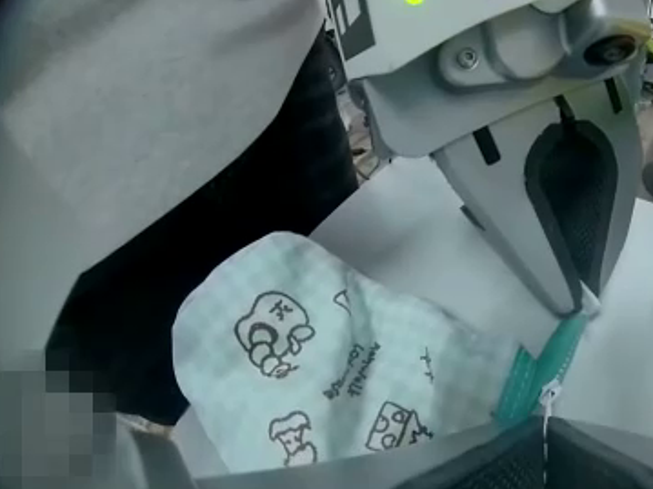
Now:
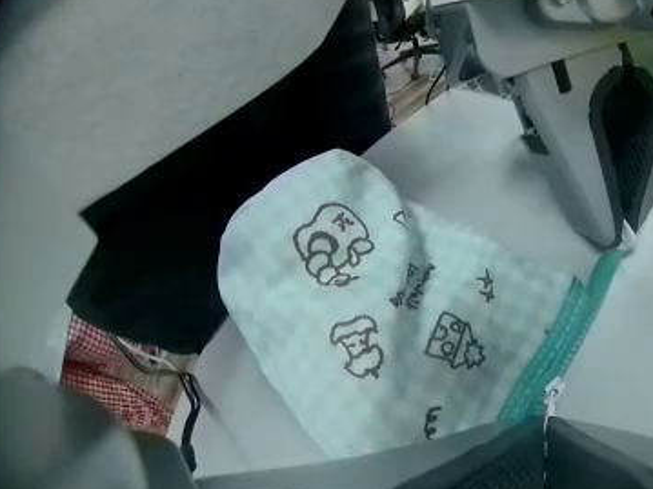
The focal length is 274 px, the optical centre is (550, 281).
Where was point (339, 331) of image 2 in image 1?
[276, 427]
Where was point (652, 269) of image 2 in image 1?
[621, 328]
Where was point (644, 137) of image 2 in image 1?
[597, 196]
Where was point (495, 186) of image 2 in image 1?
[454, 249]
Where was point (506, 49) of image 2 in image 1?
[415, 127]
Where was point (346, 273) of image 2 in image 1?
[287, 362]
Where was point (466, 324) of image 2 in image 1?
[411, 412]
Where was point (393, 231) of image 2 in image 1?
[333, 315]
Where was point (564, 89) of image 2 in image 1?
[492, 160]
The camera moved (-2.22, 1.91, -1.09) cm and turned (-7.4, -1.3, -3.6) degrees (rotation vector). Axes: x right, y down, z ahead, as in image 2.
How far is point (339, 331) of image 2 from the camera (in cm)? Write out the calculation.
Same point in image 1: (276, 427)
Lens distortion: too large to triangulate
Depth ≈ 8.6 cm
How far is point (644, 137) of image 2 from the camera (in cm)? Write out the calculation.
Same point in image 1: (597, 196)
Lens distortion: too large to triangulate
Depth ≈ 12.8 cm
